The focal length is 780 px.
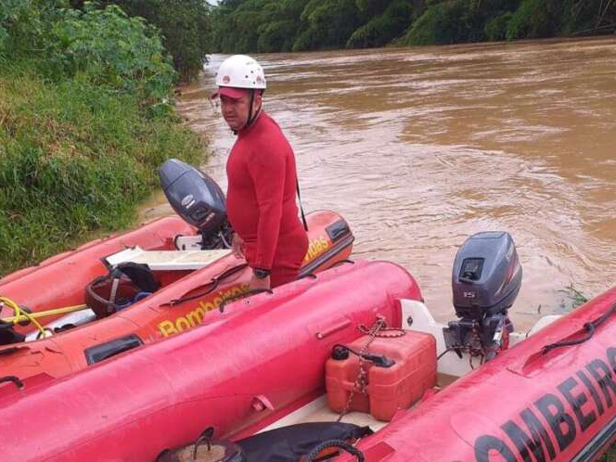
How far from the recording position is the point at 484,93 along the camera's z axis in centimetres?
1323

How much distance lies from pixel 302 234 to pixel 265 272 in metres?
0.29

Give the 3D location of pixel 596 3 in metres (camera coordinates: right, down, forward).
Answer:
(10.16, -8.04, 26.84)

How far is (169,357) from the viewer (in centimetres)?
269

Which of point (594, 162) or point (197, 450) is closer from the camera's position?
point (197, 450)

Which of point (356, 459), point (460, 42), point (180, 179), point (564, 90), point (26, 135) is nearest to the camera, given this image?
point (356, 459)

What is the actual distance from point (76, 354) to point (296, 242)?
1.02m

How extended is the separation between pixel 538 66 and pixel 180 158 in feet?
35.9

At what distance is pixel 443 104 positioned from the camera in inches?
497

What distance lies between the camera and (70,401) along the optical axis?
7.89 ft

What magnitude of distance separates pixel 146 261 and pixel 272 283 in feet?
3.66

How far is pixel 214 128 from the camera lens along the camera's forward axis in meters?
12.9

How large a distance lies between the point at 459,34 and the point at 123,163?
29.0 m

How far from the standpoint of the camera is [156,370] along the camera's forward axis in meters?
2.61

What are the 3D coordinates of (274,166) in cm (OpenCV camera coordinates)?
(-13, -25, 307)

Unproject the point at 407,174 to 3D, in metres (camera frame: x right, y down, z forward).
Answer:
(1.03, -0.58, 7.98)

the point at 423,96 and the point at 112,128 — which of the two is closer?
the point at 112,128

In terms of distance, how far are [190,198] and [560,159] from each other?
475 centimetres

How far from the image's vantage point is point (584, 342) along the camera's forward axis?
288 centimetres

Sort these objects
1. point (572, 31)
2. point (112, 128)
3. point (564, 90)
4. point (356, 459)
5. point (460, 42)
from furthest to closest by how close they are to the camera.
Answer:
point (460, 42) > point (572, 31) > point (564, 90) > point (112, 128) > point (356, 459)

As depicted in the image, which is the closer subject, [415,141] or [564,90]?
[415,141]

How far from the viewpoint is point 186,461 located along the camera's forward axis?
2344 mm

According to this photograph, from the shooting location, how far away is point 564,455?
2.51 m
